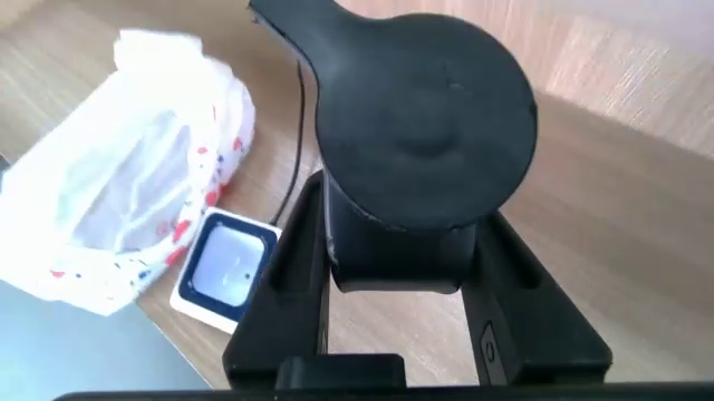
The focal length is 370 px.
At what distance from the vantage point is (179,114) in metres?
0.428

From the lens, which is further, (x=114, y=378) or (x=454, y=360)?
(x=114, y=378)

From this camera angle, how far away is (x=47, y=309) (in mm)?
1177

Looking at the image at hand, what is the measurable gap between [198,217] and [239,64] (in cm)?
25.7

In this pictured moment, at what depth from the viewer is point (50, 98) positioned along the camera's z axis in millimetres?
557

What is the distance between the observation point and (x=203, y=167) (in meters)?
0.392

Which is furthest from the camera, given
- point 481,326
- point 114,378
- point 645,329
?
point 114,378

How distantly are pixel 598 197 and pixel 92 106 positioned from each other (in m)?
0.593

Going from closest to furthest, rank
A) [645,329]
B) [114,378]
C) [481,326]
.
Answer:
[481,326] → [645,329] → [114,378]

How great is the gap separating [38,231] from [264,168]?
0.809ft

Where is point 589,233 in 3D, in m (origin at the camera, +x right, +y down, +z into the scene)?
(0.224, 0.033, 0.348)

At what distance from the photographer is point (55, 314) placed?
1.168 meters

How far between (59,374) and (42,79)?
3.171ft

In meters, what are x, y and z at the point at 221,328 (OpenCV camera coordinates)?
(-0.124, 0.118, 0.333)

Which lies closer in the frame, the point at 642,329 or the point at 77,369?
the point at 642,329

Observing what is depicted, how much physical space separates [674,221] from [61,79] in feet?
2.702

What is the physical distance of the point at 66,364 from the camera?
1.097m

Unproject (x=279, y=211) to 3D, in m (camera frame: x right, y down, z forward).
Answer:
(-0.084, 0.013, 0.403)

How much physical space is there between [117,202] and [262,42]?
0.967ft

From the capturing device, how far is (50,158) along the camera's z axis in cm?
43.7

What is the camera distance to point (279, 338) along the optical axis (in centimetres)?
7.3

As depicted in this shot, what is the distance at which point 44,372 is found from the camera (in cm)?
109.7

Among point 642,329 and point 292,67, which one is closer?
point 642,329
